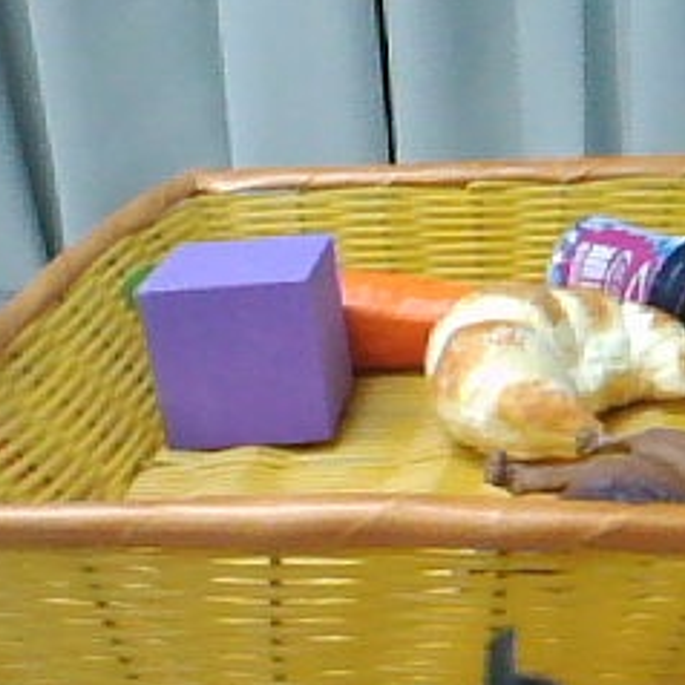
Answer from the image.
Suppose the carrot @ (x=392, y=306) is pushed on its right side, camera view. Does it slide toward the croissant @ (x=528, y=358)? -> no
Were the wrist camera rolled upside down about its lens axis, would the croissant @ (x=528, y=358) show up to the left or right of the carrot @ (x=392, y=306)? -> left
